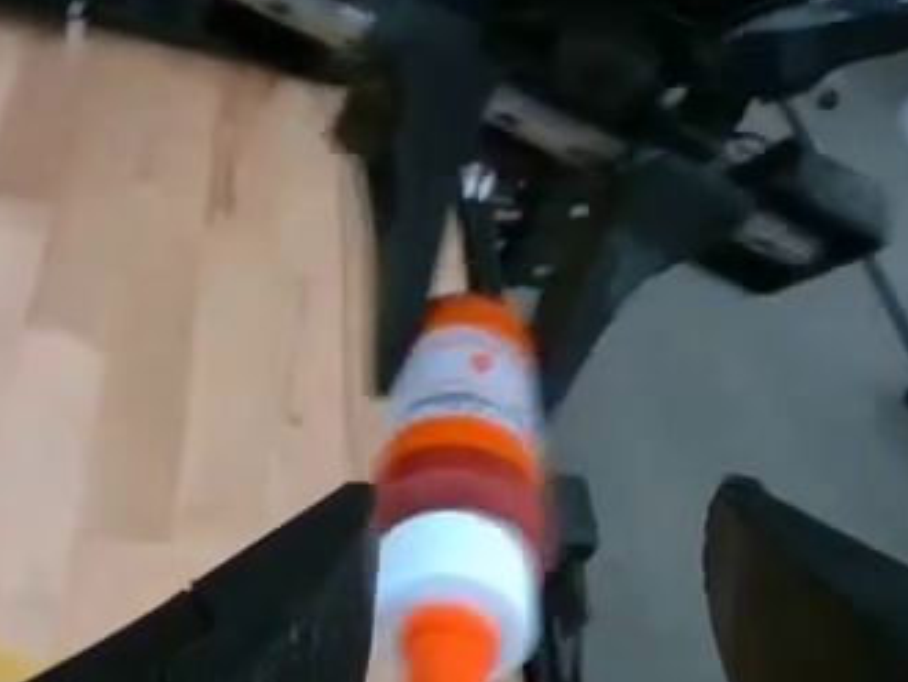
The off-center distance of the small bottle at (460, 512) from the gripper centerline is 11 millimeters to the left.
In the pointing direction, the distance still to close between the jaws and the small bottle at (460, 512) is 36 millimeters.
